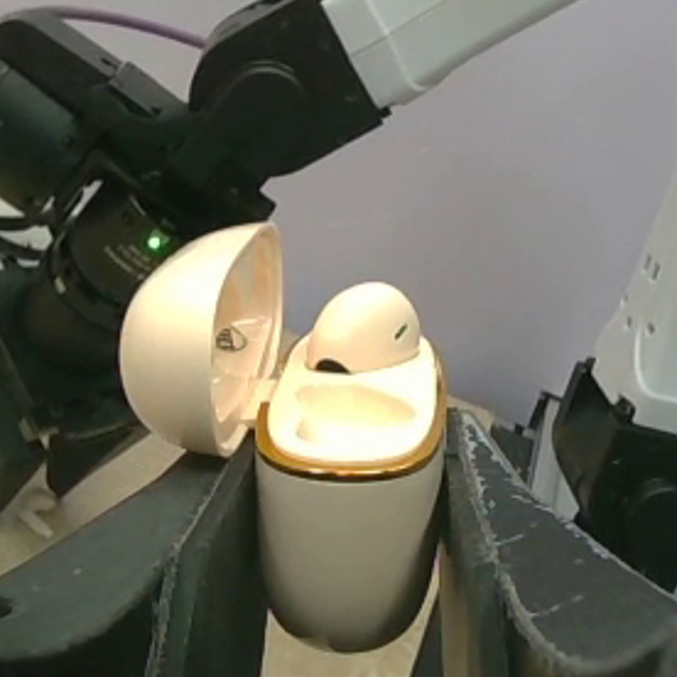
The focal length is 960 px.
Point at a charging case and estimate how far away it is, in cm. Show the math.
Position in the image: (347, 440)
Endpoints: (189, 243), (425, 587)
Span in pixels = sqrt((425 - 189)**2 + (587 - 243)**2) = 417 px
Physical span ~ 5.1 cm
Depth = focal length * physical span / span in pixels = 960 * 5.1 / 417 = 11.7 cm
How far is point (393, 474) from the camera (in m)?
0.108
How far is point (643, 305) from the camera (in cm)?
44.4
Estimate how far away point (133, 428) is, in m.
0.454
